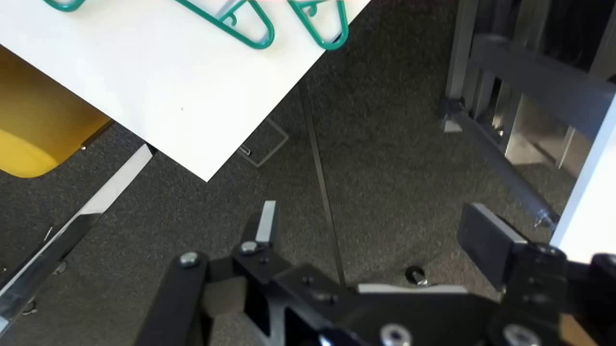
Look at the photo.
The depth of the point at (493, 132) is 3.8 ft.
The depth of the point at (518, 153) is 3.3 ft.
The depth of the point at (50, 311) is 6.8 ft.
The depth of the point at (315, 91) is 4.1 ft.
